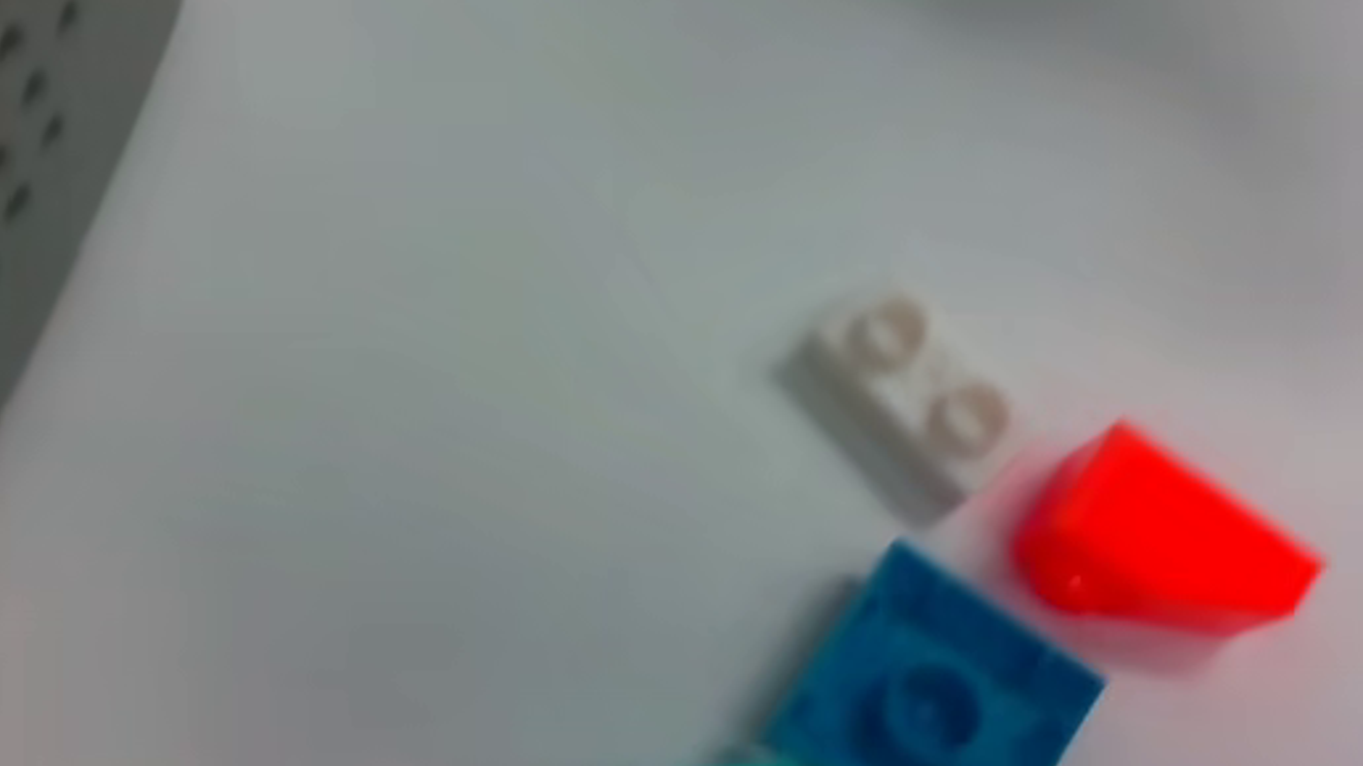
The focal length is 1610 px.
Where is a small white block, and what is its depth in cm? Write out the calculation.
Position in the image: (925, 405)
Endpoints: (834, 309), (991, 480)
Apparent size = sqrt((991 - 834)**2 + (480 - 309)**2) = 232 px
True size ~ 3.1 cm
Distance = focal length * true size / apparent size = 1610 * 3.1 / 232 = 21.5 cm
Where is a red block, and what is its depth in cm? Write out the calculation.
Position in the image: (1131, 534)
Endpoints: (1123, 617), (1215, 485)
Apparent size = sqrt((1215 - 1123)**2 + (617 - 485)**2) = 161 px
True size ~ 2.1 cm
Distance = focal length * true size / apparent size = 1610 * 2.1 / 161 = 21.0 cm
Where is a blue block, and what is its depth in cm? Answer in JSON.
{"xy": [931, 714], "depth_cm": 20.5}
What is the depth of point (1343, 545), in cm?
22.3
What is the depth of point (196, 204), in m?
0.23
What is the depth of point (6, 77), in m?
0.18
